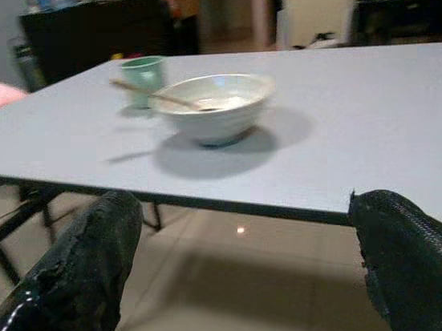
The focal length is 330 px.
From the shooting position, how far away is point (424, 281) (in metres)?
0.068

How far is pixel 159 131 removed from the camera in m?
0.468

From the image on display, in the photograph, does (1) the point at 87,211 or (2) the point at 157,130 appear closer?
(1) the point at 87,211

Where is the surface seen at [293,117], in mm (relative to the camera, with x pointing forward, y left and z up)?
(456, -102, 67)

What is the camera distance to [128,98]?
622mm

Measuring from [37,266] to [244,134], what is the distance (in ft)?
1.232

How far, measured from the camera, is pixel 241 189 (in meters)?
0.323

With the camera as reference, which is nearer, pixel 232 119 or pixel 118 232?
pixel 118 232

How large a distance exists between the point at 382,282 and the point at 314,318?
0.922 metres

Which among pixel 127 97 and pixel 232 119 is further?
pixel 127 97

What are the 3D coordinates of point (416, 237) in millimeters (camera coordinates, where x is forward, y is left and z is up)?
(71, -43, -16)

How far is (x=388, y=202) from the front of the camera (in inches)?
3.32

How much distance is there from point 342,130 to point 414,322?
35.9 cm

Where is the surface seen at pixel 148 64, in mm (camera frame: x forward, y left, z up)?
(533, 118, 164)

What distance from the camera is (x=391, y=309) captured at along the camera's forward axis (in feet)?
0.261

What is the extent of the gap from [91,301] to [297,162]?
309 mm

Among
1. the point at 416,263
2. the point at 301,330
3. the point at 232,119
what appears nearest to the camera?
the point at 416,263

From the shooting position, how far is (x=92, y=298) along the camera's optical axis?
6.7cm

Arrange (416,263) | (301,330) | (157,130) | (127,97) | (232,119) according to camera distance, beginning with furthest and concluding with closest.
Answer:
(301,330) > (127,97) > (157,130) > (232,119) > (416,263)

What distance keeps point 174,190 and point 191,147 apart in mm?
92

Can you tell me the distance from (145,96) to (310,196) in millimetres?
363

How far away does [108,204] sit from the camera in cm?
8.6

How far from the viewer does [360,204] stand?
9.5 centimetres
